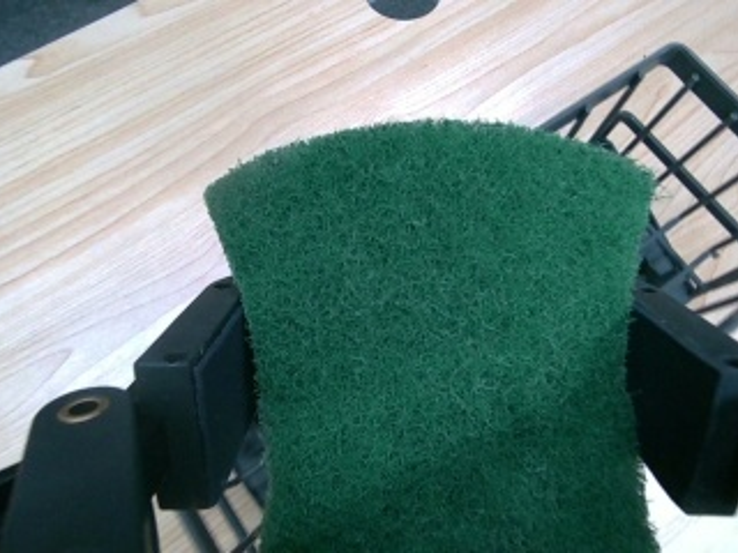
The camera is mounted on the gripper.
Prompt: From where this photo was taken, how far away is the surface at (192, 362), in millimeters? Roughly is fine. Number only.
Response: 69

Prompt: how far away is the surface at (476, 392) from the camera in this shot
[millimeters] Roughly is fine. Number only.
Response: 74

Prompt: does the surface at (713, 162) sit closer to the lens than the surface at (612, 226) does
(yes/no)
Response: no

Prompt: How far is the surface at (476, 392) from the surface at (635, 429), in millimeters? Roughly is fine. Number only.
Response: 29

